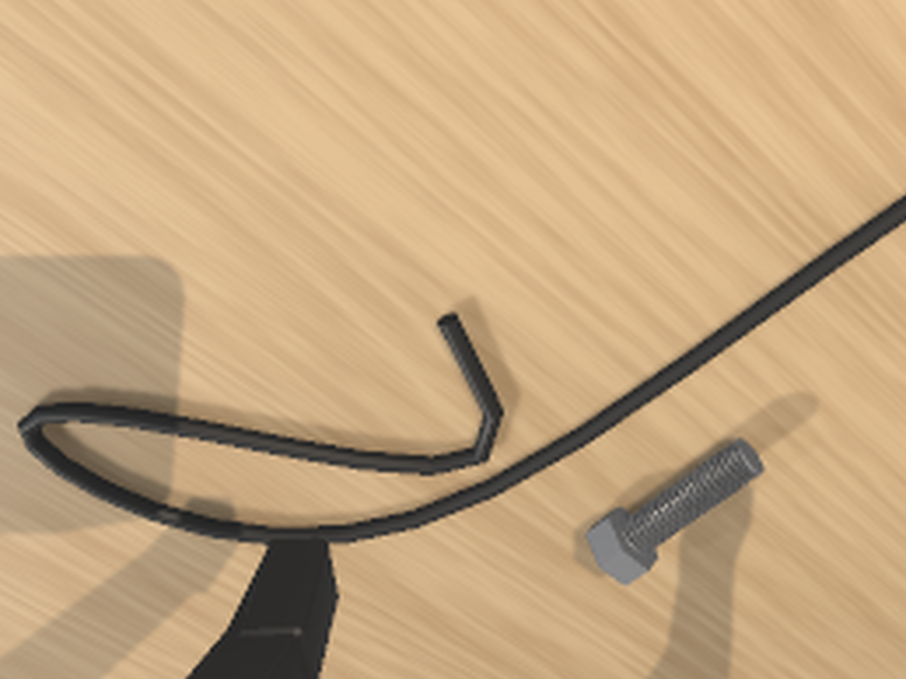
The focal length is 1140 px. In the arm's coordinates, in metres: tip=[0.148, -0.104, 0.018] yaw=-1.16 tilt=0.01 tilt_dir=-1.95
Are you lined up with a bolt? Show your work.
Bolt: pixel (666, 512)
Spot straight below the gripper: (634, 265)
Error right in the picture ≈ 0.007 m
Error up in the picture ≈ -0.059 m
Picture right, in the arm's axes = (cos(yaw), sin(yaw)) = (cos(-1.16), sin(-1.16)) = (0.399, -0.917)
Picture up, in the arm's axes = (-sin(yaw), cos(yaw)) = (0.917, 0.399)
Move = error right × picture right + error up × picture up = 0.007 × (0.399, -0.917) + (-0.059) × (0.917, 0.399) = (-0.051, -0.030) m
New position = tip + move = (0.148, -0.104) + (-0.051, -0.030) = (0.097, -0.134) m
Distance to move = √((-0.051)² + (-0.030)²) = 0.059 m
Lined up (within 0.02 m)? 0.059 ≥ 0.02, so no
